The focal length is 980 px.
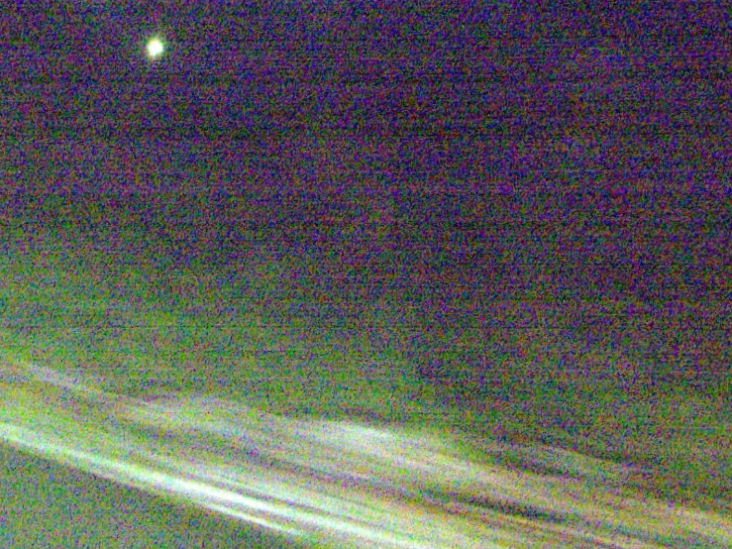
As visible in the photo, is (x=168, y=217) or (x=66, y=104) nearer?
(x=168, y=217)

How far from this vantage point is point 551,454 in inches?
325

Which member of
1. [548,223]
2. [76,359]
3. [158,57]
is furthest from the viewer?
[158,57]

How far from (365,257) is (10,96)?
818 cm

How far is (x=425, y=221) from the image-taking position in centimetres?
1192

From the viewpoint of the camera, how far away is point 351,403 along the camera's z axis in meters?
9.04

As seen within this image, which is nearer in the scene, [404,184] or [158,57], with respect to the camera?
[404,184]

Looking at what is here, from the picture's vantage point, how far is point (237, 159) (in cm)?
1376

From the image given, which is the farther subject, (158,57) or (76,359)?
(158,57)

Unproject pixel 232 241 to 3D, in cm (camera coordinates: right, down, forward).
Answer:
(-168, -40, 1214)

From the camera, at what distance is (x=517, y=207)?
1201 centimetres

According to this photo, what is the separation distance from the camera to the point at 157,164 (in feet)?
45.0

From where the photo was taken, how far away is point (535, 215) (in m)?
11.7

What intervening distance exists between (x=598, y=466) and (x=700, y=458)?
36.3 inches

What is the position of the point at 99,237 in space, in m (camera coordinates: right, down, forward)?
(-3.49, -0.46, 12.44)

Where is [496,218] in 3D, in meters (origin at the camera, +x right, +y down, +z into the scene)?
(1.52, -0.66, 11.99)

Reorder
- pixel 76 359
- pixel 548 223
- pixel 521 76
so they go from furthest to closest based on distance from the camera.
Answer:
pixel 521 76
pixel 548 223
pixel 76 359

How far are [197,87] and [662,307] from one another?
766 cm

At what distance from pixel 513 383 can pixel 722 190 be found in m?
4.23

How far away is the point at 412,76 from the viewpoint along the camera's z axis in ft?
48.6

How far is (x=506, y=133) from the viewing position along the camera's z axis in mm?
13293

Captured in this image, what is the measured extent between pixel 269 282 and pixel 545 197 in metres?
3.36

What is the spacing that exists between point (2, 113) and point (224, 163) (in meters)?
3.82
